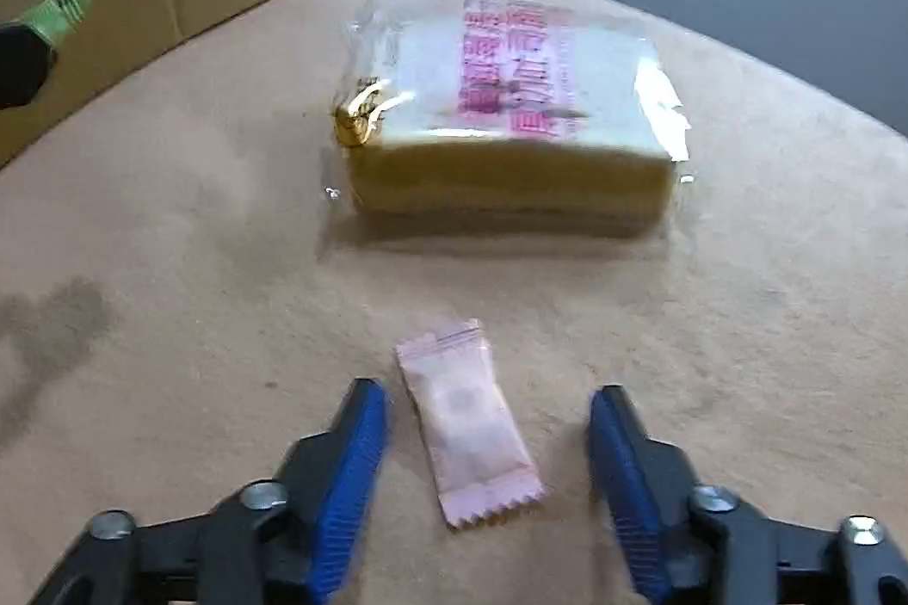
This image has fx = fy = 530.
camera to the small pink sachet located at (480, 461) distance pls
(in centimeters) 11
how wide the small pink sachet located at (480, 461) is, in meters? 0.02
